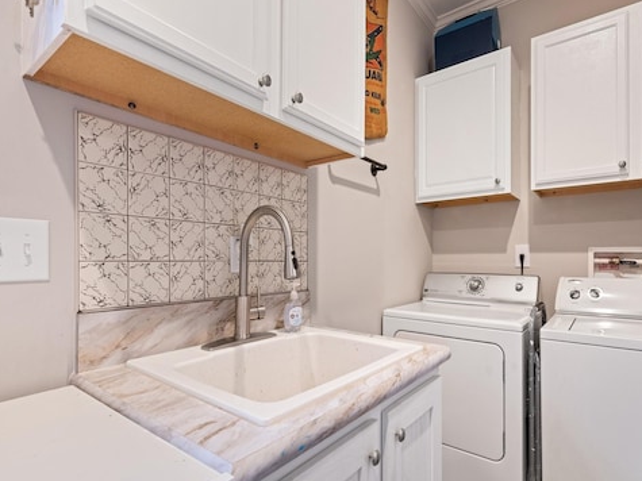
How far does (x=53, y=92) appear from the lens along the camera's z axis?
95 centimetres

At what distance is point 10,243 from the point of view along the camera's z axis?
86cm

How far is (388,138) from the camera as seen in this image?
2138 mm

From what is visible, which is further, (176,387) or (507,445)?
(507,445)

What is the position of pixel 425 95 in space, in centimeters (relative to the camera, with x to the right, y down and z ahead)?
(67, -91, 229)

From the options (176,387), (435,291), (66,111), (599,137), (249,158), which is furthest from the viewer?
(435,291)

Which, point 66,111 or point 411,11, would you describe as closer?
point 66,111

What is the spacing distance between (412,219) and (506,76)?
0.95 m

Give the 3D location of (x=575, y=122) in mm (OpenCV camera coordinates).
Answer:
(1299, -598, 1759)

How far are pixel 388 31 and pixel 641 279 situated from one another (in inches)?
75.3

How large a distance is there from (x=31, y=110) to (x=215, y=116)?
0.40m

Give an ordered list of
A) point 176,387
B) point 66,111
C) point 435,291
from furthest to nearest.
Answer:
point 435,291
point 66,111
point 176,387

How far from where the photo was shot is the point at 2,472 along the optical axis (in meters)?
0.52

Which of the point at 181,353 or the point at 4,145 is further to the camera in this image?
the point at 181,353

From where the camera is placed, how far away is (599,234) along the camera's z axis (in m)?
1.89

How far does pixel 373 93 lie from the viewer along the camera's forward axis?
198 cm

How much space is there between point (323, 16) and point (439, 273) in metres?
1.66

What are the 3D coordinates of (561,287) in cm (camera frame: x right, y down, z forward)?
(129, 25, 180)

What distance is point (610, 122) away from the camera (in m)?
1.66

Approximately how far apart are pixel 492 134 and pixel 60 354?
2.10m

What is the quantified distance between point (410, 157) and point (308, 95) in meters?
1.35

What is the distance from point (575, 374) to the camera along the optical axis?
4.32 feet

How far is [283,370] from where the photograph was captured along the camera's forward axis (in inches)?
48.4
